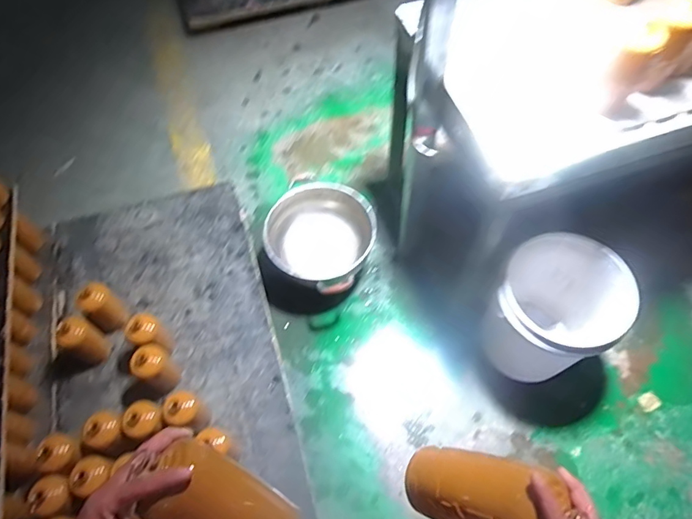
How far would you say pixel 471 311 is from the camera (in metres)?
1.346

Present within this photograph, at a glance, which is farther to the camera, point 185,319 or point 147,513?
point 185,319

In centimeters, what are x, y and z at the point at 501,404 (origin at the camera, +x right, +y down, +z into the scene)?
(43.9, 41.0, 134.4)

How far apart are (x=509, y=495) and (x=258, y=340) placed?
0.963 m

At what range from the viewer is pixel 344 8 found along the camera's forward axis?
2118mm

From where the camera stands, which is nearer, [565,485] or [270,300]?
[565,485]

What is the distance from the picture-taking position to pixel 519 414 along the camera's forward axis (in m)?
1.336

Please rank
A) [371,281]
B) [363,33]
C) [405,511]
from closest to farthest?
[405,511] < [371,281] < [363,33]

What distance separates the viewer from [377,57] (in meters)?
2.058

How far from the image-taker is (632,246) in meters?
1.517

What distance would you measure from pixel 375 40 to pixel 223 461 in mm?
1979

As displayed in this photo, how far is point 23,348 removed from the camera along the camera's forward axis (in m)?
1.343

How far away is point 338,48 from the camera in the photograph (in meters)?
2.083

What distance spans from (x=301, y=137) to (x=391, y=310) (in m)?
0.795

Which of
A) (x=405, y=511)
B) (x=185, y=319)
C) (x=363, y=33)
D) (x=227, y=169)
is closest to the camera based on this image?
(x=405, y=511)

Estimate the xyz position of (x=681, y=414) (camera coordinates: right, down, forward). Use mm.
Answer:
(927, 428, 1315)

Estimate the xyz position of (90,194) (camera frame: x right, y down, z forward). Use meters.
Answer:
(-0.924, -0.236, 1.723)

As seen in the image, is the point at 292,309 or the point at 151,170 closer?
the point at 292,309

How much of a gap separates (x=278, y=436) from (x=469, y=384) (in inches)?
21.92

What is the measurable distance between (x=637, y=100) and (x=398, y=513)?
3.630 ft

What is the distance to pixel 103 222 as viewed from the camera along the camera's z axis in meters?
1.517

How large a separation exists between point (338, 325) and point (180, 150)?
3.036ft

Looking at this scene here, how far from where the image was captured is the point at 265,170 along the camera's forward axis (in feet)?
5.822
